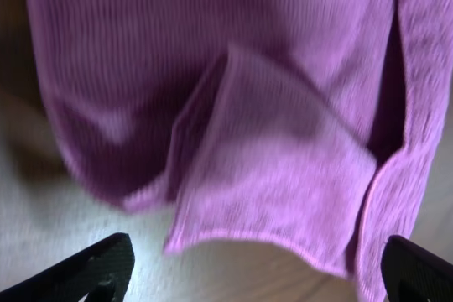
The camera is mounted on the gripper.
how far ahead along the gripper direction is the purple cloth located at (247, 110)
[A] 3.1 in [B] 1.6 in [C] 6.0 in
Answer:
B
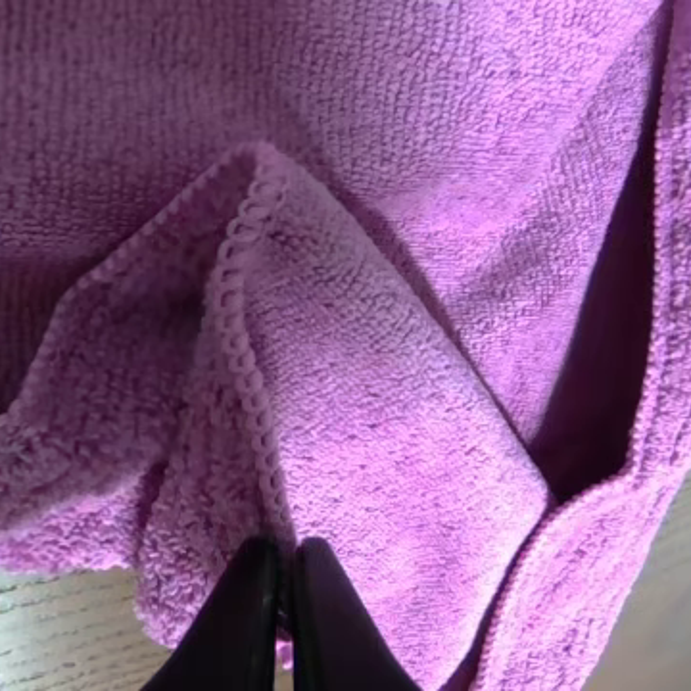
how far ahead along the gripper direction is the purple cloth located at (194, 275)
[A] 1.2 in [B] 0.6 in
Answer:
A
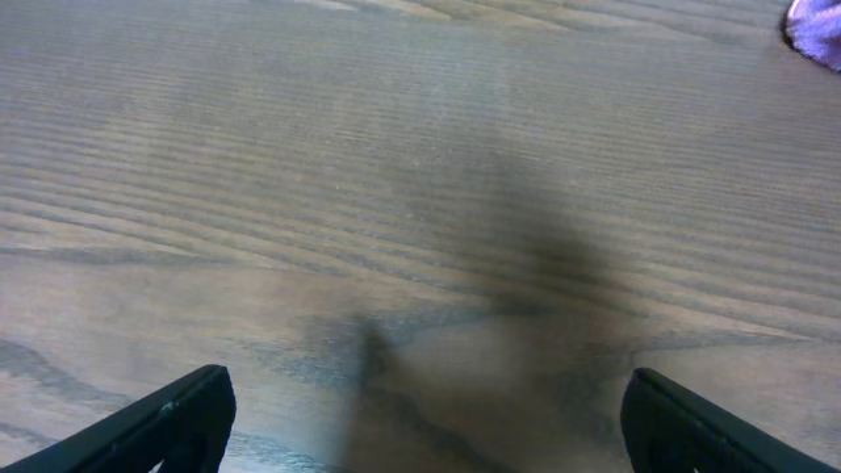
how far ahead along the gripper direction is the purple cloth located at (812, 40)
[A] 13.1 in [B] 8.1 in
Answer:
B
